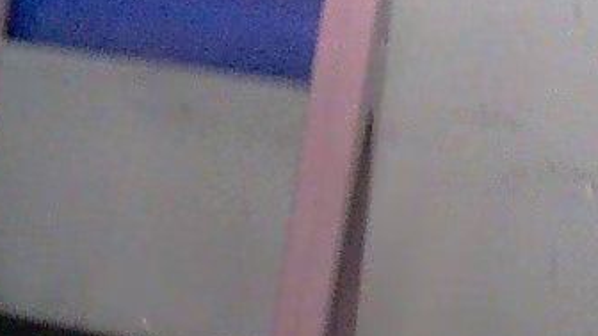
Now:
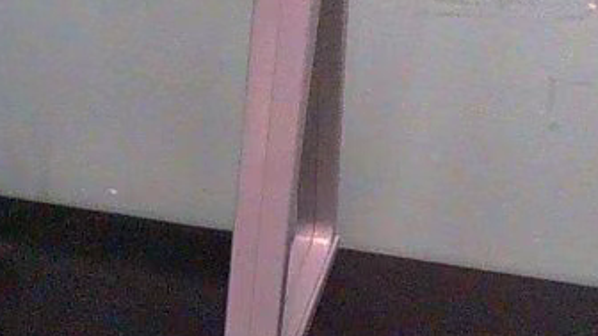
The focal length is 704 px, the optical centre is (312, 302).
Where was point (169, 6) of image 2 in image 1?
[211, 167]
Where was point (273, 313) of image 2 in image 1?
out of view
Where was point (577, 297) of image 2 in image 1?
out of view
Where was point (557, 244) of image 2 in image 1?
out of view
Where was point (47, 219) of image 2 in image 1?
out of view
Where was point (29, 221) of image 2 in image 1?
out of view
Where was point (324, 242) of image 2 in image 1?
out of view
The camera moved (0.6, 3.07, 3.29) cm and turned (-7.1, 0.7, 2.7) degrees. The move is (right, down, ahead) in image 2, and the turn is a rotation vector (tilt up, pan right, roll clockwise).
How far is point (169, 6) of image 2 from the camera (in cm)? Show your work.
In image 1: (211, 167)
Lens distortion: small
With the camera's turn undone = (211, 167) rotated by (7.1, -0.7, -2.7) degrees = (190, 79)
Parallax in y = 79 - 6 = 73 px
Pixels from centre = 79 - 302 = -223 px
Depth = (focal length · move down - pixels from centre · move ahead) / parallax = (704 · 3.07 - (-223) · 3.29) / 73 = (2161.28 - (-733.67)) / 73 = 2894.95 / 73 = 39.7 cm
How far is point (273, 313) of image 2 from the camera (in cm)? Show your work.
In image 1: out of view, so can't triangulate
Estimated depth ≈ 27.2 cm
